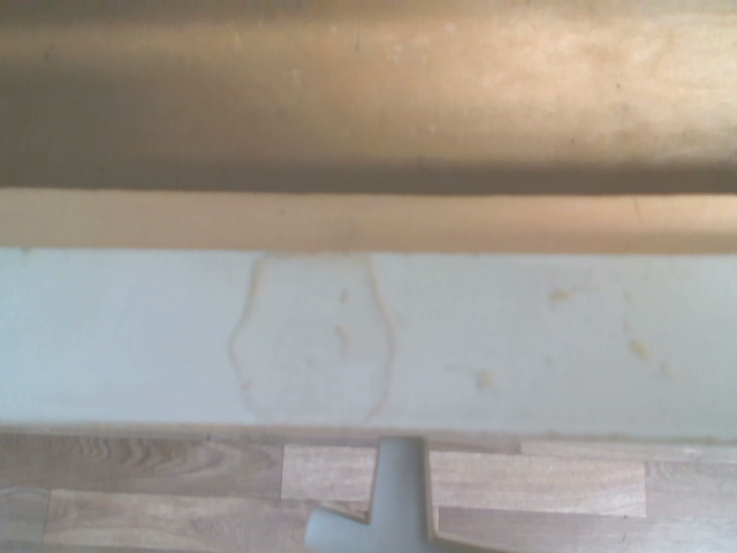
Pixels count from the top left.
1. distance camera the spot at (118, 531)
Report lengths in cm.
Roughly 88.1 cm.
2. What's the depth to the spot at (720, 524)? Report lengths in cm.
Depth: 83.7 cm.
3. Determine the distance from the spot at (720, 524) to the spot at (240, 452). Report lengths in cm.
They're about 58.9 cm apart.
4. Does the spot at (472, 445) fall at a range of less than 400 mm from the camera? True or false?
false
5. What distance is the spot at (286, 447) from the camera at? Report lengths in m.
The camera is 0.889 m from the spot at (286, 447).
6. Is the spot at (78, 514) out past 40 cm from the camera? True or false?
true
